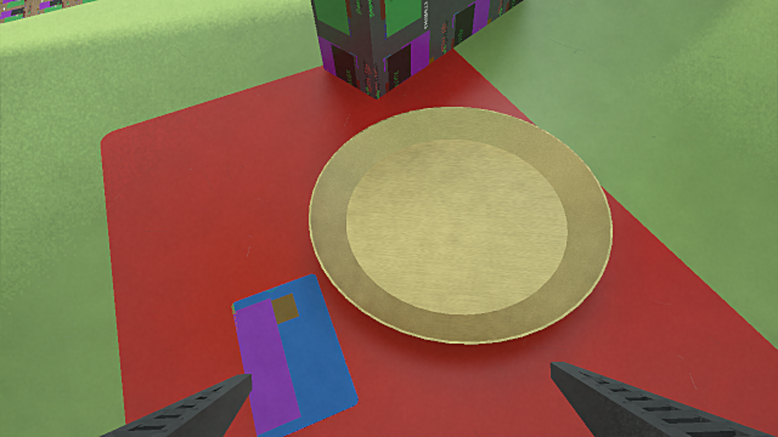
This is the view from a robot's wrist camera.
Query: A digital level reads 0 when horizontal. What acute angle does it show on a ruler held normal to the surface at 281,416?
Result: 90 degrees
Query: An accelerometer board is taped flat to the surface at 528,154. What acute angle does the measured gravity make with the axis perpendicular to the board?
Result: 30 degrees
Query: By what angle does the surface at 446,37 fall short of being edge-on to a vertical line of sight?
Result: 0 degrees
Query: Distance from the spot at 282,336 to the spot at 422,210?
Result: 0.122 metres
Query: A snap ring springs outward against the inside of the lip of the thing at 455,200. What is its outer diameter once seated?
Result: 0.191 metres
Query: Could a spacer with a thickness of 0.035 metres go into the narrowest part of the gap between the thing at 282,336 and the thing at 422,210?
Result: No
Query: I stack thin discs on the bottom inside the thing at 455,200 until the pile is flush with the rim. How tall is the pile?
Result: 0.014 metres
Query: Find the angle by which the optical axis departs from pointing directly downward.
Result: 37 degrees
